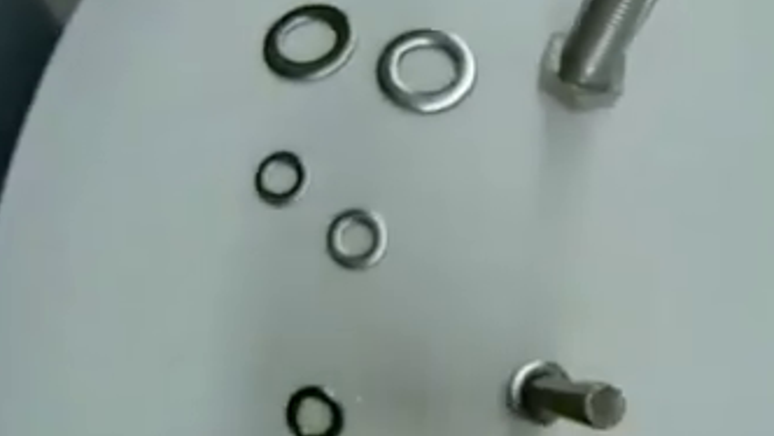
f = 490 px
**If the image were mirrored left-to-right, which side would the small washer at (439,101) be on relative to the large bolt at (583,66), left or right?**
right

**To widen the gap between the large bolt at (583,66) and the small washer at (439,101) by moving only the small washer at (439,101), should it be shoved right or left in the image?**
left

